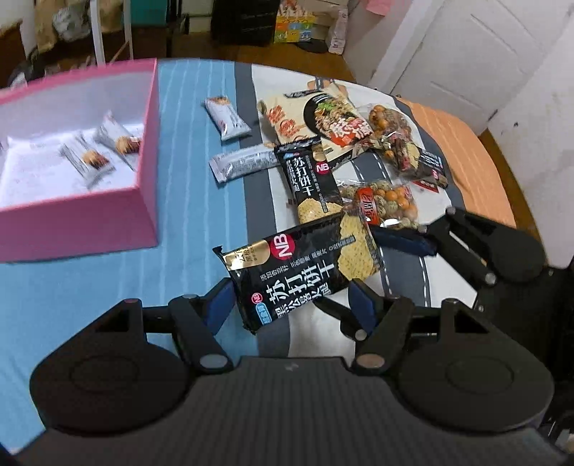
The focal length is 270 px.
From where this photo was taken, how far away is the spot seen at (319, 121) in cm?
around 36 cm
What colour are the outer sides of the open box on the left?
The outer sides of the box are pink.
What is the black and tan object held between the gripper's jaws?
It is a sealed packet, apparently of packaged food.
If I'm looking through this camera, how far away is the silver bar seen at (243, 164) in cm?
around 32 cm
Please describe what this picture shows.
A black robotic gripper holds a black and tan packet above a blue surface on which various other packets are gathered, with an open box containing a few small packets to the left.
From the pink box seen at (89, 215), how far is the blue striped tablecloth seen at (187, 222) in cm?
around 12 cm
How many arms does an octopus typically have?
An octopus typically has eight arms.
